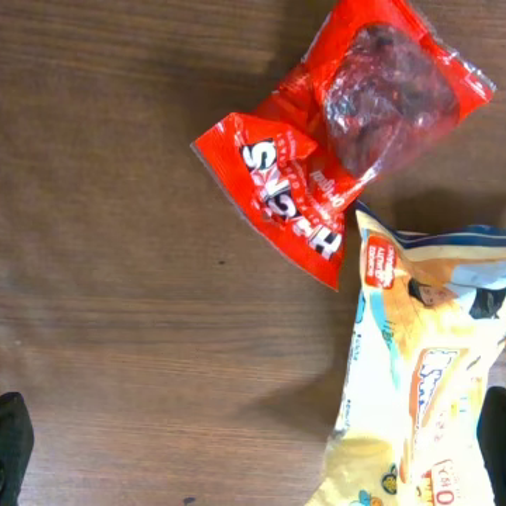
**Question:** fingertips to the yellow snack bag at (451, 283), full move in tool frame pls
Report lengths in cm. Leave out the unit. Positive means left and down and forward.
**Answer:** (-10.5, 5.0, 14.4)

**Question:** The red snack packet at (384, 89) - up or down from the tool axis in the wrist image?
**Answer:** up

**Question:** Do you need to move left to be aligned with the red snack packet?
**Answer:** no

